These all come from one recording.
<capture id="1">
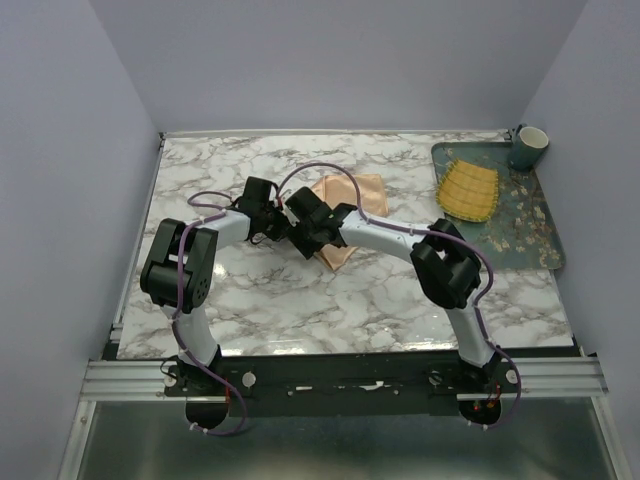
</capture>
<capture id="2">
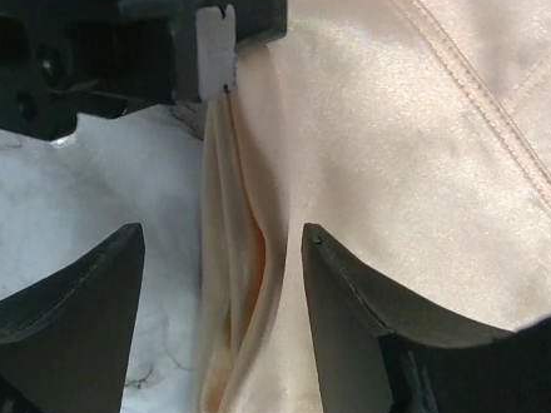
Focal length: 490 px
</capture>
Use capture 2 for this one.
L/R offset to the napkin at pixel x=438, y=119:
Right 75 millimeters.
